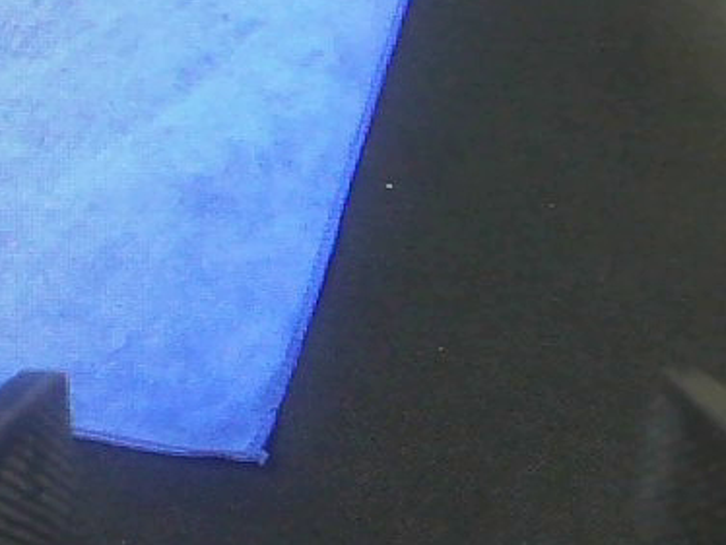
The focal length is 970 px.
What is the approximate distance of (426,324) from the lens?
1.336ft

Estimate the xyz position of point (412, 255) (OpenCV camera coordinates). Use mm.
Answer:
(22, -8, 428)

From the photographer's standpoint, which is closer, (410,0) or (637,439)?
(637,439)

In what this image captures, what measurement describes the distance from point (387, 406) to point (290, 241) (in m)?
0.093

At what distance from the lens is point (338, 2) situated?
53.8cm

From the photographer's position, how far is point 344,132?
1.559 feet

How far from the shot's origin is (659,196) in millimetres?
441

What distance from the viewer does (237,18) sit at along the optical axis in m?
0.532

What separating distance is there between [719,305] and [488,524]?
5.34 inches

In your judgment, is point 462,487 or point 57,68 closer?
point 462,487

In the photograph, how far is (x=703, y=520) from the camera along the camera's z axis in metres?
0.106

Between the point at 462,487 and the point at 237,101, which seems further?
the point at 237,101

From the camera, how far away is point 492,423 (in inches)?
14.94

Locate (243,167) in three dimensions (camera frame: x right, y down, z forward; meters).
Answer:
(-0.057, -0.050, 0.464)

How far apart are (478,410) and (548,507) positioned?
1.75 inches

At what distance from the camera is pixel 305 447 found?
1.239 ft

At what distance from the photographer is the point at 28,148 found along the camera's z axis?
1.565 feet

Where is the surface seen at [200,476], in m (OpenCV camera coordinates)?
(-0.061, 0.076, 0.372)

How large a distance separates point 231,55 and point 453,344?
0.214 metres

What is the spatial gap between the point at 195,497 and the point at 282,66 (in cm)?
23.7

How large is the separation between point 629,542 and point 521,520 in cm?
3.7
